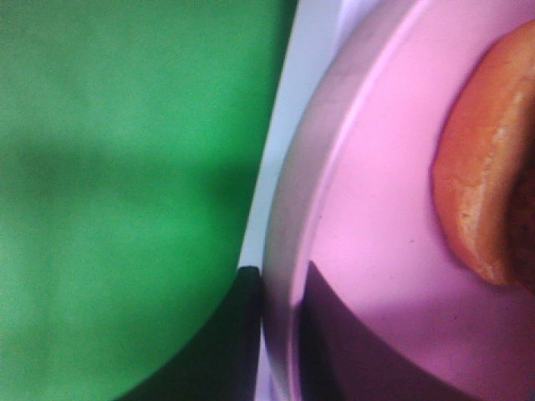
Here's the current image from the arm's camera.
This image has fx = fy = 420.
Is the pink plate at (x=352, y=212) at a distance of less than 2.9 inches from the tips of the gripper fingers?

Yes

